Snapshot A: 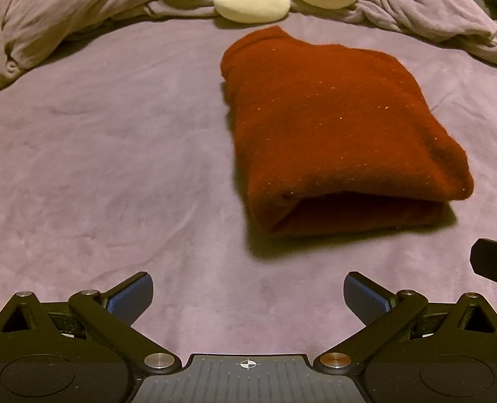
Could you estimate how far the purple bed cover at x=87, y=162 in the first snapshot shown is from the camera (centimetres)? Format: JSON {"answer_cm": 34.6}
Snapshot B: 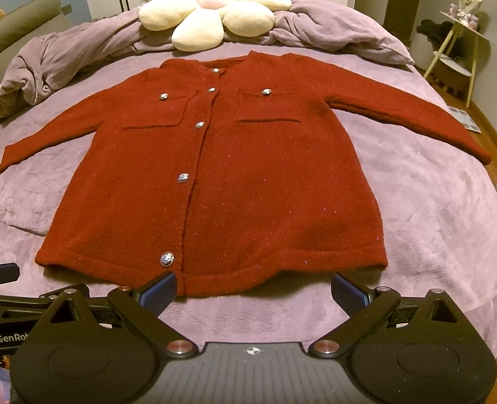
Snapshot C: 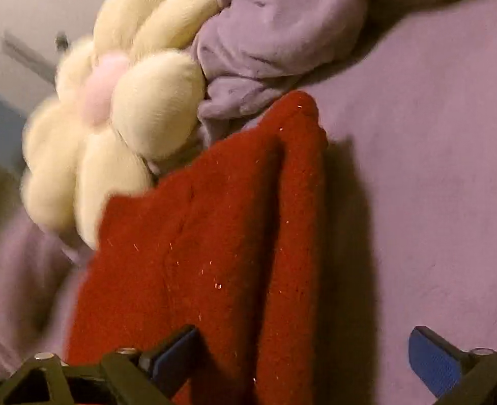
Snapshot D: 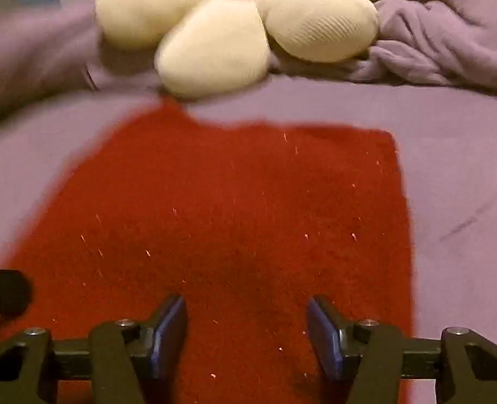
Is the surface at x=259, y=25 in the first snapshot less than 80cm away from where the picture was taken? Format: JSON {"answer": true}
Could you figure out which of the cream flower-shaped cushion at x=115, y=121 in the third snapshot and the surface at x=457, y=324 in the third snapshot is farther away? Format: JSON {"answer": "cream flower-shaped cushion at x=115, y=121 in the third snapshot"}
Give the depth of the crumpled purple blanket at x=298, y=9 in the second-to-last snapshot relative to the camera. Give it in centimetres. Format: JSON {"answer_cm": 29.6}
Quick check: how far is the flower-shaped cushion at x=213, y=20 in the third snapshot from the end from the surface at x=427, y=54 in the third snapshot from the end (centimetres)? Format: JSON {"answer_cm": 196.6}
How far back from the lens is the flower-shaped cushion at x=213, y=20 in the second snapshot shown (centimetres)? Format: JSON {"answer_cm": 63.2}
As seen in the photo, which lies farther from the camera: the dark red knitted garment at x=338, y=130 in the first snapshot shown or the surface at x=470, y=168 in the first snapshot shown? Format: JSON {"answer": "surface at x=470, y=168 in the first snapshot shown"}
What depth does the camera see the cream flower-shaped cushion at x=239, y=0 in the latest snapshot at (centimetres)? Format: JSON {"answer_cm": 58.7}
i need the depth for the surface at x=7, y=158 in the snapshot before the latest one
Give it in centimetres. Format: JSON {"answer_cm": 207.4}
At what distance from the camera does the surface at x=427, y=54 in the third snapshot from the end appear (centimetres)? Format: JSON {"answer_cm": 143.6}
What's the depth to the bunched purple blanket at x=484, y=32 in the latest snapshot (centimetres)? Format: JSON {"answer_cm": 41.5}
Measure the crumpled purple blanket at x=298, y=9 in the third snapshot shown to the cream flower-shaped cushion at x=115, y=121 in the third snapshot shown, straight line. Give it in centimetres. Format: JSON {"answer_cm": 32.9}
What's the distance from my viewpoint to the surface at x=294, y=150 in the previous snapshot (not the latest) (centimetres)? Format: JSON {"answer_cm": 18.9}
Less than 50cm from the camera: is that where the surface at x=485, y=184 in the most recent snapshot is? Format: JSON {"answer": true}
